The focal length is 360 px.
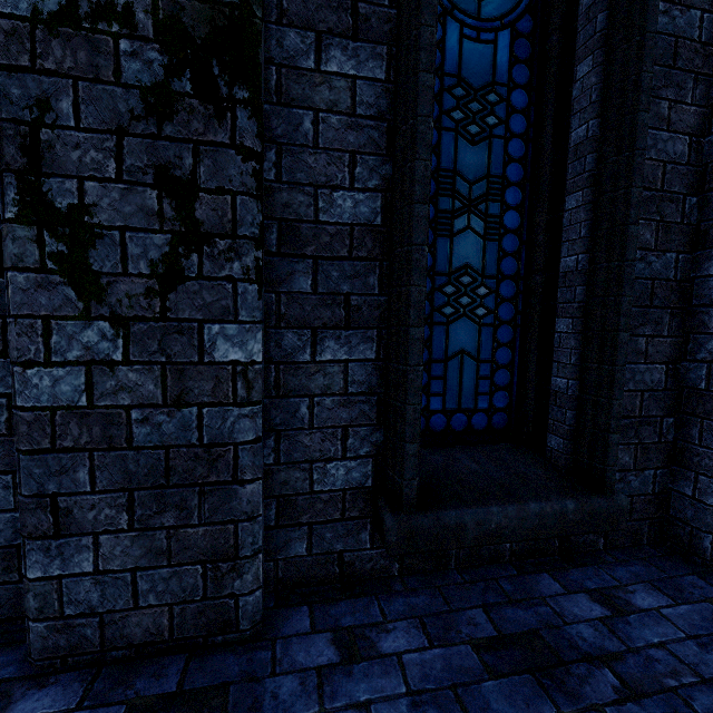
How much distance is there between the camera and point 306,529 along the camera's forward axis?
6.72ft

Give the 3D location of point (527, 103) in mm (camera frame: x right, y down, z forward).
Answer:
(1227, -1819, 2559)

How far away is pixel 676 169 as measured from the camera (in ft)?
7.68

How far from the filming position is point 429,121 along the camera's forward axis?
170 cm

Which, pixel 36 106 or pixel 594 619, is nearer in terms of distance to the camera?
pixel 36 106

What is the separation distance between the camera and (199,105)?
4.87 ft

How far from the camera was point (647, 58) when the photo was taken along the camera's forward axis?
1912 mm

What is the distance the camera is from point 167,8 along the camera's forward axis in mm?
1431

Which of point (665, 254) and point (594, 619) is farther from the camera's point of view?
point (665, 254)

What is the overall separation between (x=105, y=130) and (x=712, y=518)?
3975 mm

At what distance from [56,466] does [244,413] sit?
787 millimetres

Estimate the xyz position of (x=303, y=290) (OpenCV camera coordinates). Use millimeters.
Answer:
(-285, -357, 1922)

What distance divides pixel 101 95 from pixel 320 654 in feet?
8.46

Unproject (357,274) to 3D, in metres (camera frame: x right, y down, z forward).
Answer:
(0.00, -0.45, 1.97)

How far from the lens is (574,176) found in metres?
2.27

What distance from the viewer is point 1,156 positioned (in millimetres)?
1376

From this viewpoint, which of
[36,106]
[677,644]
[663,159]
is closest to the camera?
[36,106]

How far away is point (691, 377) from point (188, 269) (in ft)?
10.5

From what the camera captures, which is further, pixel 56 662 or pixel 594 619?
pixel 594 619

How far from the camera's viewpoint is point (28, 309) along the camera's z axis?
1428 millimetres

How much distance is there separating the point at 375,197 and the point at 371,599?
7.35 ft

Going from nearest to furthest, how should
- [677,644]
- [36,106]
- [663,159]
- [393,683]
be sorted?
[36,106] → [393,683] → [677,644] → [663,159]

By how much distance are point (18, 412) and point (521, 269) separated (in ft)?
9.92
